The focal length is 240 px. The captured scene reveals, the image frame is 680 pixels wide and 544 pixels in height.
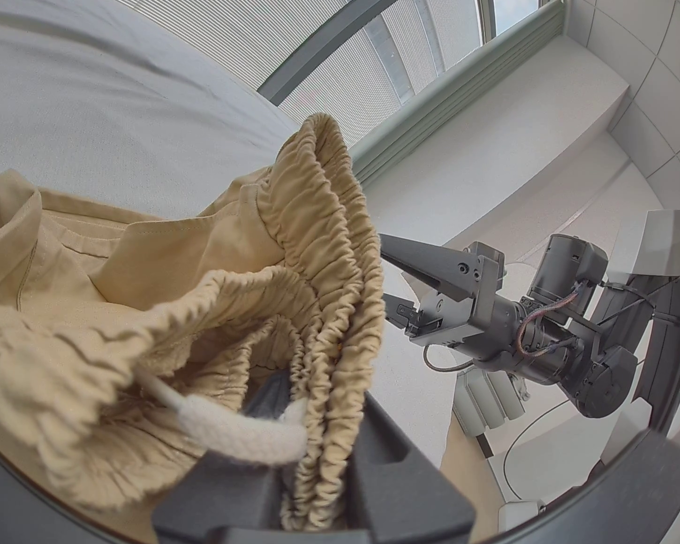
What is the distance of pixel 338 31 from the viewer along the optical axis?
33.47 inches

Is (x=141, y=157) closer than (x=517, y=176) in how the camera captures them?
Yes

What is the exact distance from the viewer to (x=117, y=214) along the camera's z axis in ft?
0.483

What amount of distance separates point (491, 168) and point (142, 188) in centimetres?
203.8

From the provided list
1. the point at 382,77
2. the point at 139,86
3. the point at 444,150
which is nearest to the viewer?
the point at 139,86

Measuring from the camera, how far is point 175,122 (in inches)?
10.90

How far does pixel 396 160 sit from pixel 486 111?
85.1cm

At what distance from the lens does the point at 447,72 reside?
1293 millimetres

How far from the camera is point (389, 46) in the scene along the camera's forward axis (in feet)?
3.436

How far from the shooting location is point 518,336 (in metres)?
0.163

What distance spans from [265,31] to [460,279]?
1353 mm

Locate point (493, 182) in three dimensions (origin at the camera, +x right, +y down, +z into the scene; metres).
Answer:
(1.143, -0.627, 1.576)

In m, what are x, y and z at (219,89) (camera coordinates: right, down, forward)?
(-0.322, -0.502, 0.503)

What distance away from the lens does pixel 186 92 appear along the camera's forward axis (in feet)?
1.136

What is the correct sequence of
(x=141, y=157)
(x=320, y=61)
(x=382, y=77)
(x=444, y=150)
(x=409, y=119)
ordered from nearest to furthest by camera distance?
(x=141, y=157) < (x=320, y=61) < (x=382, y=77) < (x=409, y=119) < (x=444, y=150)

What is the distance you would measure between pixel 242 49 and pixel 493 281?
1.349m

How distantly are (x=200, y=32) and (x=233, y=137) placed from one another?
0.855m

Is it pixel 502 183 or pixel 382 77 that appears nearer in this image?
pixel 382 77

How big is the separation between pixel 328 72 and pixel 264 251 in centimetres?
143.8

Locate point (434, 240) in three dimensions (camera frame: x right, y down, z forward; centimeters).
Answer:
(70.2, -22.0, 174.9)

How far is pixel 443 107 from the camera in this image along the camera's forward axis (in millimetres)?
1506

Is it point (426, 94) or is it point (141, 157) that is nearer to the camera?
point (141, 157)

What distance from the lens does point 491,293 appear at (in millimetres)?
150
